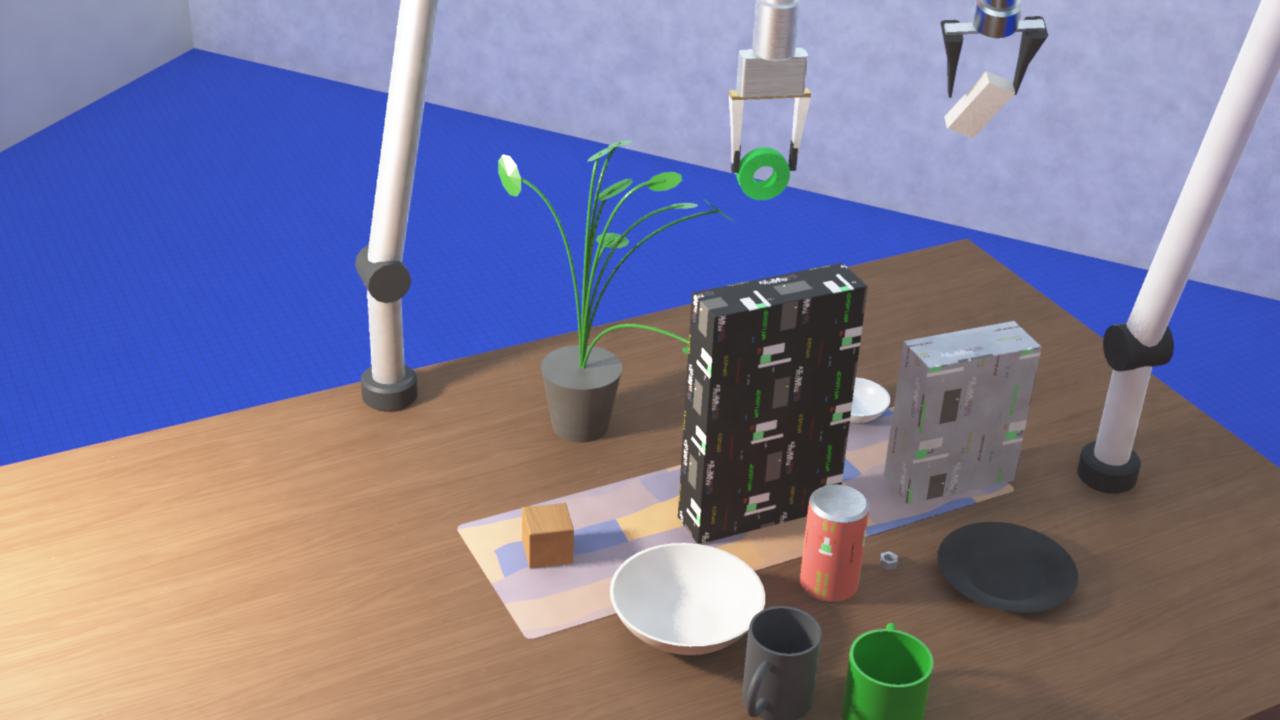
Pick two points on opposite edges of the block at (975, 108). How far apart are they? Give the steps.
Physical span ~ 9.8 cm
Opposite edges: (955, 130), (1003, 79)
Apparent span = sqrt((1003 - 955)**2 + (130 - 79)**2) = 70 px
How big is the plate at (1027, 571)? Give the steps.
Physical span ~ 15.8 cm
Opposite edges: (938, 549), (1076, 584)
Apparent span = sqrt((1076 - 938)**2 + (584 - 549)**2) = 142 px
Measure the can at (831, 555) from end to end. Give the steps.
Physical span ~ 13.3 cm
Opposite edges: (825, 601), (842, 485)
Apparent span = sqrt((842 - 825)**2 + (601 - 485)**2) = 117 px
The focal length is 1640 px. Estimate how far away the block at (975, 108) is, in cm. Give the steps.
Depth = focal length * physical span / apparent span = 1640 * 9.8 / 70 = 229.6 cm
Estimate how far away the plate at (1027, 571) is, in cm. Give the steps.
Depth = focal length * physical span / apparent span = 1640 * 15.8 / 142 = 182.5 cm
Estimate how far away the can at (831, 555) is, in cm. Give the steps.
Depth = focal length * physical span / apparent span = 1640 * 13.3 / 117 = 186.4 cm
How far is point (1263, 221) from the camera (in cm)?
415.3
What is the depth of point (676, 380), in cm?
220.9
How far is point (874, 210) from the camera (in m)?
4.573
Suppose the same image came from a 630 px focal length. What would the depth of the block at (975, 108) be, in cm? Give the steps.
Depth = focal length * physical span / apparent span = 630 * 9.8 / 70 = 88.2 cm
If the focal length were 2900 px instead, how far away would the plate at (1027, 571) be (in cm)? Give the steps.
Depth = focal length * physical span / apparent span = 2900 * 15.8 / 142 = 322.7 cm
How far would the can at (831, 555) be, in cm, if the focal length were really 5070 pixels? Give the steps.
Depth = focal length * physical span / apparent span = 5070 * 13.3 / 117 = 576.3 cm
